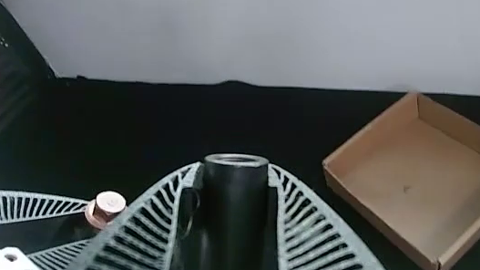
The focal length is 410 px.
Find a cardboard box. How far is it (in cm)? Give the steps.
Position in the image: (432, 179)
Endpoints: (375, 226), (474, 124)
Span in the image = sqrt((474 - 375)^2 + (226 - 124)^2) = 142 px
Real span: about 16.0 cm
Distance = focal length * real span / span in the image = 410 * 16.0 / 142 = 46.2 cm
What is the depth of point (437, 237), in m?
0.408
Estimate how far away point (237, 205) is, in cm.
12.1
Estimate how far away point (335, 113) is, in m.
0.575
